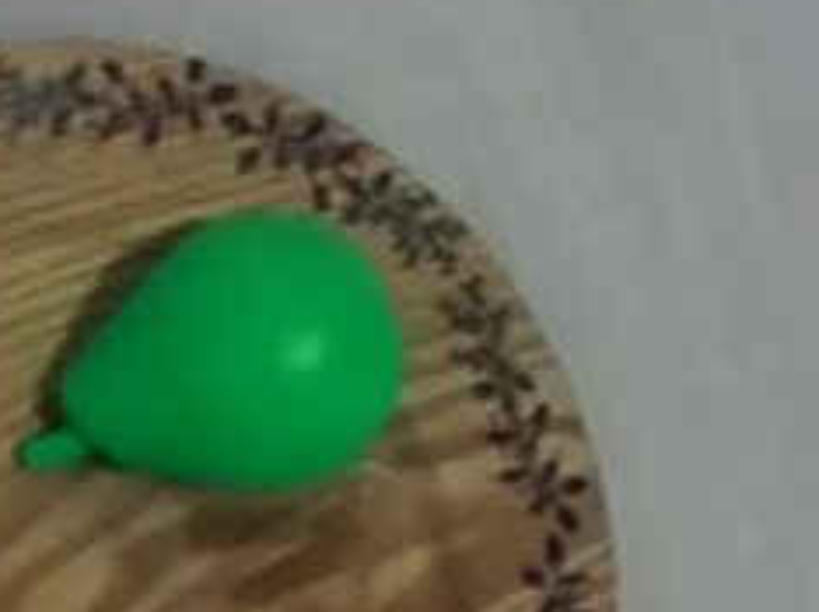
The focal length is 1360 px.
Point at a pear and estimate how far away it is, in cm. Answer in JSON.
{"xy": [239, 375], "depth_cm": 32.7}
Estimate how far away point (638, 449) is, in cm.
43.0
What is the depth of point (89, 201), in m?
0.369
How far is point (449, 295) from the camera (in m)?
0.402
